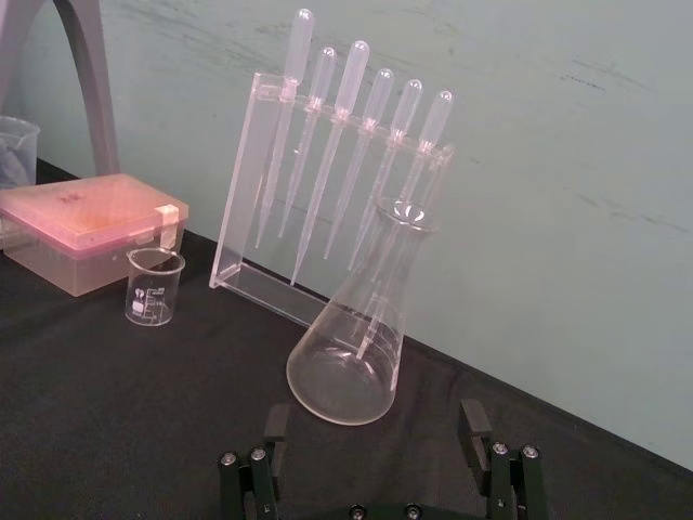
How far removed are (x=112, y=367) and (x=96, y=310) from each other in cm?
6.3

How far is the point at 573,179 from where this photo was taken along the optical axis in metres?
0.560

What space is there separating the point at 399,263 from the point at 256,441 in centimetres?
14.3

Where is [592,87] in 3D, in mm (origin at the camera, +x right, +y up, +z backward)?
(298, 221, -520)

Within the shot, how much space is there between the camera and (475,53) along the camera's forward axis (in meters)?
0.549

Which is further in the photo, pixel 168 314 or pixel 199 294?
pixel 199 294

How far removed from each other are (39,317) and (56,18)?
72.7 cm

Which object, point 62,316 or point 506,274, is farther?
point 506,274

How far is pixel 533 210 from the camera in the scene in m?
0.589

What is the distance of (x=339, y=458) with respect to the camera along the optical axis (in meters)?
0.275

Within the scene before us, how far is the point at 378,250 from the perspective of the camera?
26.9 centimetres

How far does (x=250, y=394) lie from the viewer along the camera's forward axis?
0.972ft

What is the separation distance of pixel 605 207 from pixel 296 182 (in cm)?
43.2

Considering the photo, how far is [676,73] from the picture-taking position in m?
0.490

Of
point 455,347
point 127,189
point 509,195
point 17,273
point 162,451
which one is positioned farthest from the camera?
point 455,347

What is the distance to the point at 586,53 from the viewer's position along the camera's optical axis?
51.1cm

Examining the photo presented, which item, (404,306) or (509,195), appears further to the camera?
(509,195)

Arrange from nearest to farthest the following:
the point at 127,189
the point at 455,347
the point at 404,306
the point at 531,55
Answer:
the point at 404,306 < the point at 127,189 < the point at 531,55 < the point at 455,347

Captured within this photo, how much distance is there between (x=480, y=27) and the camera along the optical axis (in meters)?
0.538

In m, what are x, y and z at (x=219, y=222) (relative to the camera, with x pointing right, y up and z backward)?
(-0.236, 0.080, -0.766)

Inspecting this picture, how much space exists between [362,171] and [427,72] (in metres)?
0.278

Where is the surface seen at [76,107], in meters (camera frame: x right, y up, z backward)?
(-0.523, 0.304, -0.805)

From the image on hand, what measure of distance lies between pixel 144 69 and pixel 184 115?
0.102m
